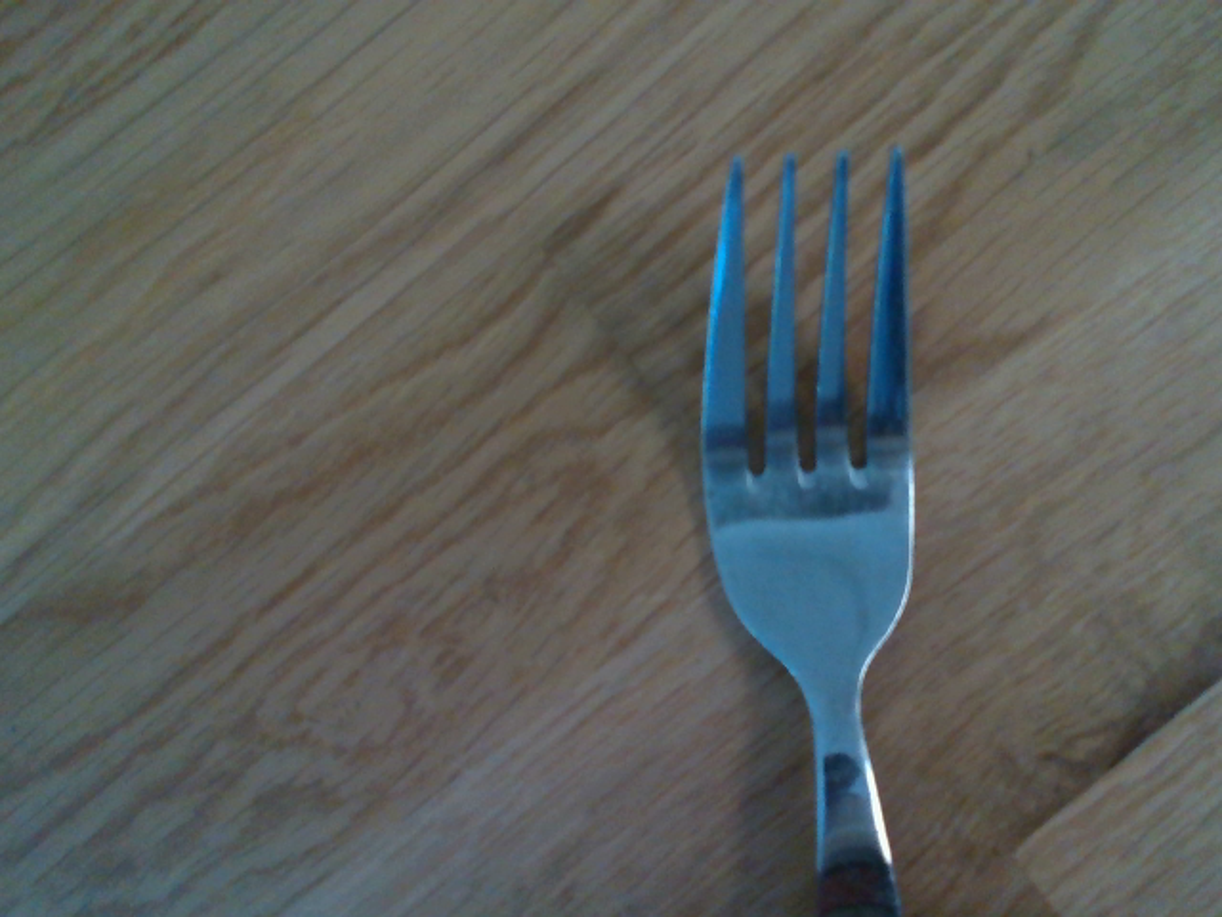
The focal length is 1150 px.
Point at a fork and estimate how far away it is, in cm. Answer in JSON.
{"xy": [812, 545], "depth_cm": 14.7}
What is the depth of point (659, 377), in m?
0.15
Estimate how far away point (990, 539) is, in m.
0.15
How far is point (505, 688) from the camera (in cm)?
14.7
